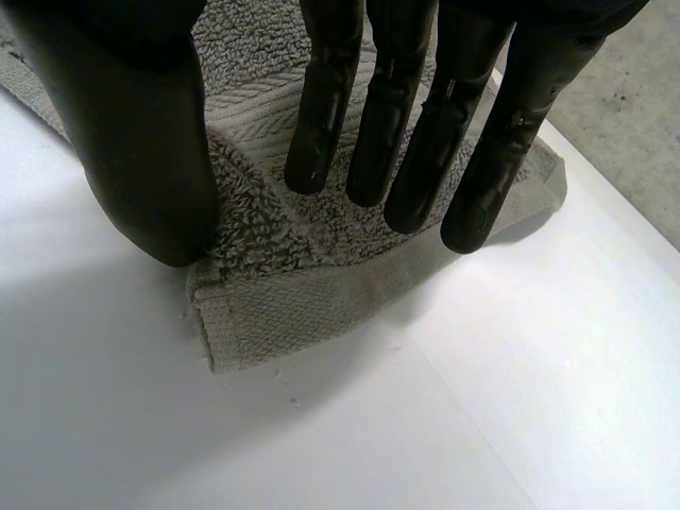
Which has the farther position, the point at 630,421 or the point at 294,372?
the point at 630,421

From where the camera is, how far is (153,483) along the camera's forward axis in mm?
87

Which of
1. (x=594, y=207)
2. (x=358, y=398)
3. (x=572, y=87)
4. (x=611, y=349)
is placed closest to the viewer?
(x=358, y=398)

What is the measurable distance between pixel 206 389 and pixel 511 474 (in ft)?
0.341

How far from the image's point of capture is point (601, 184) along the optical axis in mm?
519

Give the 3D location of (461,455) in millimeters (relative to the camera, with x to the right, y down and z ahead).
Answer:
(39, 64, 131)

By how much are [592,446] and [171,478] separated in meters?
0.163

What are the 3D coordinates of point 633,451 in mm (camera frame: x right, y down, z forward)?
(132, 88, 184)

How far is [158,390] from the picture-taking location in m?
0.099

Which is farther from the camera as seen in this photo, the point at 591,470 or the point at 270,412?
the point at 591,470

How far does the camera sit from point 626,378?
0.217m

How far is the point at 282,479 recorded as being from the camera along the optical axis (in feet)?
0.326

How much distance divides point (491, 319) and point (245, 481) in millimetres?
126

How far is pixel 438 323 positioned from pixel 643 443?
0.123 metres

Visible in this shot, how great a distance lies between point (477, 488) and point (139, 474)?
0.318ft

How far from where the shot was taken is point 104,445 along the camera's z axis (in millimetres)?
88

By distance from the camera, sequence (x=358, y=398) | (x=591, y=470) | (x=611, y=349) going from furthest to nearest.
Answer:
(x=611, y=349) > (x=591, y=470) > (x=358, y=398)

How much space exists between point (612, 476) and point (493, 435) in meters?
0.065

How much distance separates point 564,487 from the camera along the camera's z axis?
0.481 feet

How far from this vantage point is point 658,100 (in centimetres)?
50.8

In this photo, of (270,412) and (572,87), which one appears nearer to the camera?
(270,412)

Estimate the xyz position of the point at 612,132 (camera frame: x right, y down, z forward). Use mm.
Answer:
(363, -157, 544)

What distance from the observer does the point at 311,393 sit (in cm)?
11.8
